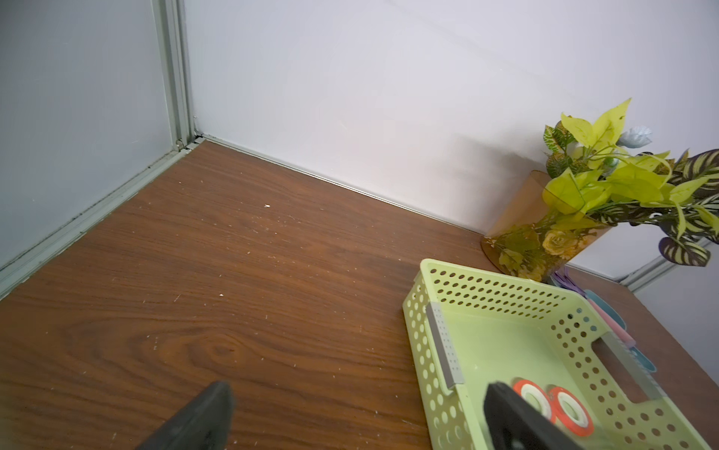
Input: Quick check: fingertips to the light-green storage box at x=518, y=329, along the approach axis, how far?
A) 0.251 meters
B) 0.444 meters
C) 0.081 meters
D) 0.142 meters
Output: A) 0.251 meters
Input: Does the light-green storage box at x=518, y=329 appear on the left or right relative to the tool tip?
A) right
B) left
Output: A) right
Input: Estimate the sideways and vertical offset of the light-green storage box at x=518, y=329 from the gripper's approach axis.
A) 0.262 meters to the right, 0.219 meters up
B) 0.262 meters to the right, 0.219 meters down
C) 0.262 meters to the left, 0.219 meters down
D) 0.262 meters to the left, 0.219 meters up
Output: B) 0.262 meters to the right, 0.219 meters down
